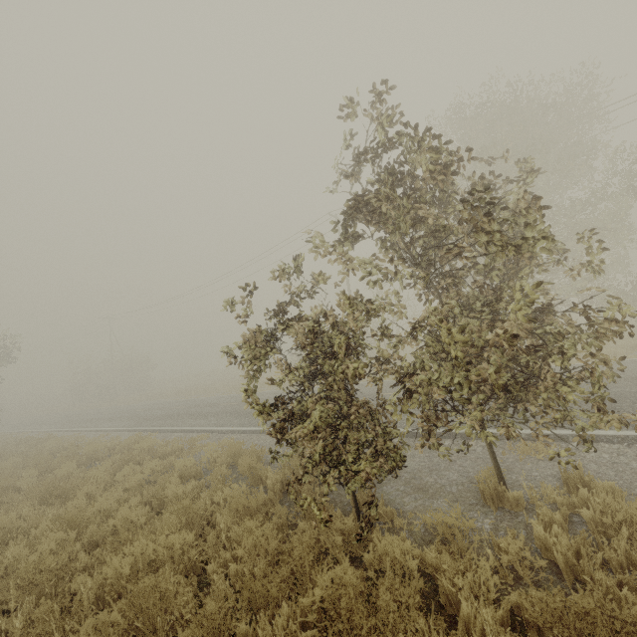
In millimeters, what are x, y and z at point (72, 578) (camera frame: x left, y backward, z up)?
(3795, -4906, -4009)

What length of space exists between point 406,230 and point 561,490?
420cm

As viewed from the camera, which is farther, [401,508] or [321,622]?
[401,508]

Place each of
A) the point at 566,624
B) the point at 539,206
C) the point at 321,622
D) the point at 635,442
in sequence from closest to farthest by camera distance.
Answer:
the point at 566,624 < the point at 321,622 < the point at 539,206 < the point at 635,442

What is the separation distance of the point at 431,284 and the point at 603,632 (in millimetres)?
3677

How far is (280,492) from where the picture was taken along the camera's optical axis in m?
6.18

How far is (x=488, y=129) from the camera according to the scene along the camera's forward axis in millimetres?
15562

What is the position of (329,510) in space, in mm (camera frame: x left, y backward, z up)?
(-181, -5035, -3029)

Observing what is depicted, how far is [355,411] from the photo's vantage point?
4.64 metres

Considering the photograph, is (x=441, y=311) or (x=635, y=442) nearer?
(x=441, y=311)

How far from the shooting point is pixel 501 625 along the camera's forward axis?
2889mm

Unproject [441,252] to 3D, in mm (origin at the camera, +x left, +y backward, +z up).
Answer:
(-1805, -4676, 972)

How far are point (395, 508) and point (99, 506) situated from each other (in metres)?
6.05

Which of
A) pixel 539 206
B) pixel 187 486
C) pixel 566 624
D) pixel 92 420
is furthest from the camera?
pixel 92 420

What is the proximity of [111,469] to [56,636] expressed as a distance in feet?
24.5

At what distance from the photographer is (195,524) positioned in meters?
5.59

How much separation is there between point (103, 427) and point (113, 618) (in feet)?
63.0

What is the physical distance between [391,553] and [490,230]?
373cm

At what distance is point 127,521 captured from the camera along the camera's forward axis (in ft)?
19.1

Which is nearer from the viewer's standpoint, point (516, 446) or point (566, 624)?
point (566, 624)

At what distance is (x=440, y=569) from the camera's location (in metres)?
3.45

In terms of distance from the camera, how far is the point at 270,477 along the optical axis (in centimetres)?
631

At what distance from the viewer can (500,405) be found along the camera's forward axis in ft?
15.4
